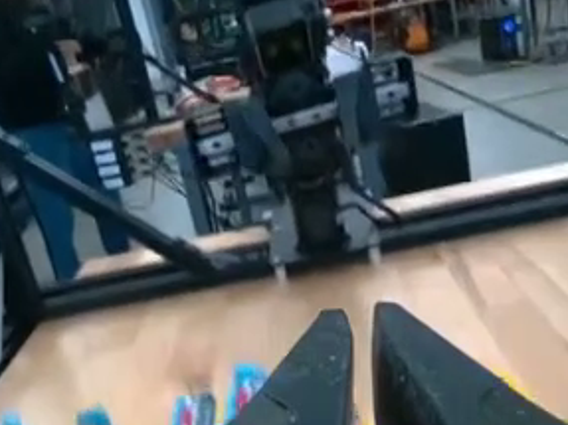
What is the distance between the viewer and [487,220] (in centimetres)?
72.1

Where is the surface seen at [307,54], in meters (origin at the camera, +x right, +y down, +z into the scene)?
(0.019, -0.123, 0.509)

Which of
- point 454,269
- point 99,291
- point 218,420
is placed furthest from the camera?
point 99,291

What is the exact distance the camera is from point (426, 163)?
2610mm

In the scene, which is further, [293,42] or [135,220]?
[135,220]

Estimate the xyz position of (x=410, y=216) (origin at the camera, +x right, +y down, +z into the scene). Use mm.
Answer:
(152, 5, 772)

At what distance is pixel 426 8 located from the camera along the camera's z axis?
15.661 feet

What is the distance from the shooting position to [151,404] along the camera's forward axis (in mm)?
532

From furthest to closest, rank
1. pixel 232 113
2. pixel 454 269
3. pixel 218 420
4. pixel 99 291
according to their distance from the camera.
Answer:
1. pixel 99 291
2. pixel 454 269
3. pixel 232 113
4. pixel 218 420

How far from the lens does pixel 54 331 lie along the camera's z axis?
2.360ft

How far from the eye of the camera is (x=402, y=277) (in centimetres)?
65.3

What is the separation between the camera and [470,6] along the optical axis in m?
4.771

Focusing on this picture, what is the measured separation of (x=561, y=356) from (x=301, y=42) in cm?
30.8

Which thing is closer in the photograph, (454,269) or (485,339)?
(485,339)

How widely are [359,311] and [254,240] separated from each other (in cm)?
25.0

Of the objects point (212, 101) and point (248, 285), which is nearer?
point (212, 101)

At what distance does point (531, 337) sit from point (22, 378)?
474 mm

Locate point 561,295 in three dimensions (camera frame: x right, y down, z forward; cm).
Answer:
(23.9, 7.2, 55.1)

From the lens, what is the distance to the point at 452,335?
20.90 inches

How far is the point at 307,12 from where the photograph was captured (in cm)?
50.2

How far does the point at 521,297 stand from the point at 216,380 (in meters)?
0.276

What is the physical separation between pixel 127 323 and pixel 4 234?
17.3 cm

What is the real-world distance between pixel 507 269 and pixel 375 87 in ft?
0.770
